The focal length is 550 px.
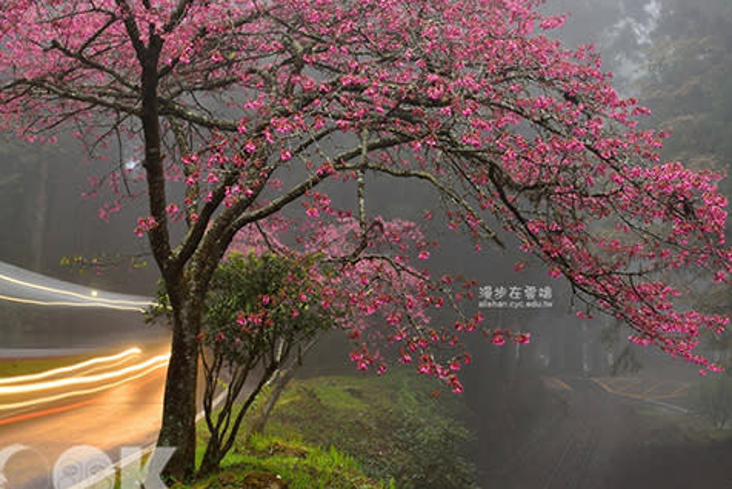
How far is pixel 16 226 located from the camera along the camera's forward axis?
26877mm

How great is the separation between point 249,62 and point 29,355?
38.4ft

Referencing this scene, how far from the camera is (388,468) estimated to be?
1344 centimetres

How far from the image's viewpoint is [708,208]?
6.20 m

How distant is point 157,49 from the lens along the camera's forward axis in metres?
6.50

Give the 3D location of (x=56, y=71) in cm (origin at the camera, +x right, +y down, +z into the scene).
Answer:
(-502, -280, 864)

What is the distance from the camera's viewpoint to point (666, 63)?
992 inches

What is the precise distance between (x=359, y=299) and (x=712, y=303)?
17403 millimetres

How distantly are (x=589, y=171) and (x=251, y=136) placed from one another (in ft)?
13.1

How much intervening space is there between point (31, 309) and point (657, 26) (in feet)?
99.6

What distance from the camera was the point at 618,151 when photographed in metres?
6.49

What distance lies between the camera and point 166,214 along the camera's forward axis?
6.67 m

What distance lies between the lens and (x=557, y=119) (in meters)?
6.33

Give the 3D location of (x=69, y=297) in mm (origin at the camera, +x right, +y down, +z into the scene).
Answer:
(-10956, 1953, 20136)

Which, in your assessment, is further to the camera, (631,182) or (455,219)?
(455,219)

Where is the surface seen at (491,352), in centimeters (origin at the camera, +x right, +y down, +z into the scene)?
(671, 580, 3013)

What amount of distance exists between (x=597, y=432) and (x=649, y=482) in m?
8.48

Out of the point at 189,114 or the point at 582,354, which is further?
the point at 582,354

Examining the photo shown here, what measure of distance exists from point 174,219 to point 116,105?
6.35ft

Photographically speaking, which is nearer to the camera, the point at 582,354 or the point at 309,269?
the point at 309,269

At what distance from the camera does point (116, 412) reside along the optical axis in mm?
12123

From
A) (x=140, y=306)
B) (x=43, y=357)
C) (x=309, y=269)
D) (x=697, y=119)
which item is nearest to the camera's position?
(x=309, y=269)

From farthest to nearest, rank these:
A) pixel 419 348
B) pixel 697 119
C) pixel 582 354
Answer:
pixel 582 354 > pixel 697 119 > pixel 419 348
